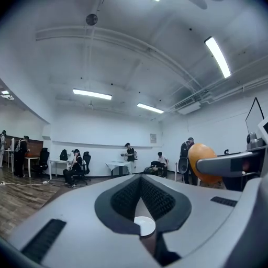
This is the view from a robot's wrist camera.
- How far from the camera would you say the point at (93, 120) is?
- ~3.79 m
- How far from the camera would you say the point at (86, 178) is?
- ~2.99 m
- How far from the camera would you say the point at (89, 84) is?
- ~2.65 m
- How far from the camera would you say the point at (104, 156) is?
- ~3.70 m
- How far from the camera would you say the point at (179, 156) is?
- ~3.84 m
